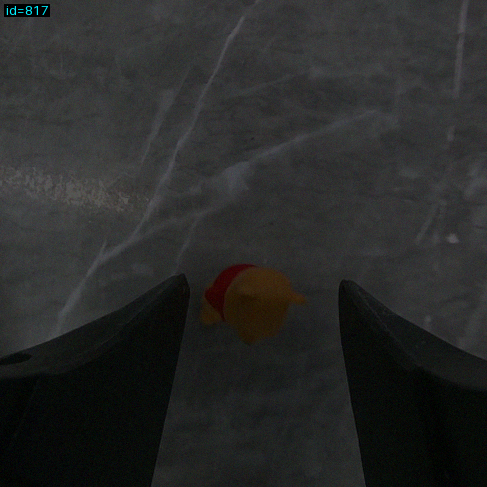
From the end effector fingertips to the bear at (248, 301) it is 1.5cm.
